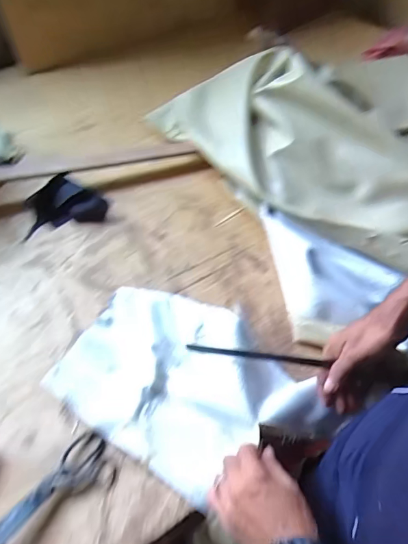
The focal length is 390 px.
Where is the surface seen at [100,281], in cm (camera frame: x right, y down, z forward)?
(-18.0, 1.8, 66.6)

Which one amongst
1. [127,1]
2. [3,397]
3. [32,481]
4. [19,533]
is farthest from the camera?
[127,1]

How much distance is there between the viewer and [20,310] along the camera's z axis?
0.633 m

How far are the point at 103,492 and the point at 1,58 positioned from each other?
1.290m

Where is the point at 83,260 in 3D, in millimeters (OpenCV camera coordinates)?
(-217, -21, 691)

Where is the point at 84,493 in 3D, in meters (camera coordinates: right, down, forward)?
(-0.149, 0.276, 0.463)

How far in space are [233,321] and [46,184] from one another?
472 mm

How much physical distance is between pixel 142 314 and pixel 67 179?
353mm

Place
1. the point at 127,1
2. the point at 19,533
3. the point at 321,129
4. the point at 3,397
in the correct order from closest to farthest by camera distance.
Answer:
the point at 19,533 → the point at 3,397 → the point at 321,129 → the point at 127,1

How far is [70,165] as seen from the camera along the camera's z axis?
2.509ft

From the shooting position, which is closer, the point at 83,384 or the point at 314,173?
the point at 83,384

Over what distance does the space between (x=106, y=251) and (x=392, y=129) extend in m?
0.610

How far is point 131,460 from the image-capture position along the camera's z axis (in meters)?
0.487

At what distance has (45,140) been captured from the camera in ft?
2.906

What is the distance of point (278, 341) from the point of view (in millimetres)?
597

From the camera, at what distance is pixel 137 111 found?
135.0 centimetres

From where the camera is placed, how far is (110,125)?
2.888ft

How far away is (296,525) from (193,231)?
1.644ft

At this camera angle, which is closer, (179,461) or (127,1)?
(179,461)

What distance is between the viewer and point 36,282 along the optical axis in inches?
26.10

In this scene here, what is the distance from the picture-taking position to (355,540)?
344 mm

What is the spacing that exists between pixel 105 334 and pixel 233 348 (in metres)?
0.204

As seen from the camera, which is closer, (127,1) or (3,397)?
(3,397)
